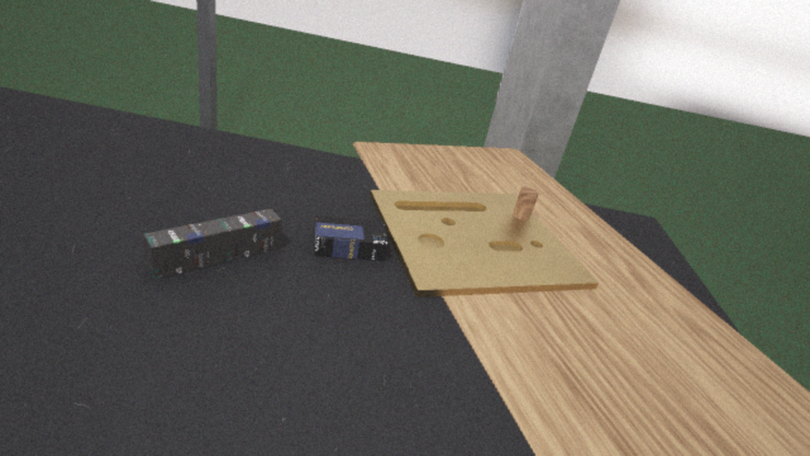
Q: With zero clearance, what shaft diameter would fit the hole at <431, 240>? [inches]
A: 1.1 in
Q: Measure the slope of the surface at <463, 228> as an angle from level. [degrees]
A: 0 deg
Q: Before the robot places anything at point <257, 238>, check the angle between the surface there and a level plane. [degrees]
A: 90 deg
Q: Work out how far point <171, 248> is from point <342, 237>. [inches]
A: 5.5 in
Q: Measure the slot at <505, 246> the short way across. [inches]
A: 0.7 in
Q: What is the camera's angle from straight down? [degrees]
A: 60 deg
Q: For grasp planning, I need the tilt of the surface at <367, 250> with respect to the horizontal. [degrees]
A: 90 deg
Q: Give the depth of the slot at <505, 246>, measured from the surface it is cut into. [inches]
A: 0.2 in
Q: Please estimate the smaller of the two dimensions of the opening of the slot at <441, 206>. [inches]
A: 0.8 in
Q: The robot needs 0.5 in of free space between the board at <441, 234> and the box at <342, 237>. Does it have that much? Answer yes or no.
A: No
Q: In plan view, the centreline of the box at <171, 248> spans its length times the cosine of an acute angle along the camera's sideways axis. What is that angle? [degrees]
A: 39 deg
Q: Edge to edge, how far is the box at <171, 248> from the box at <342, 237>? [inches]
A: 1.2 in
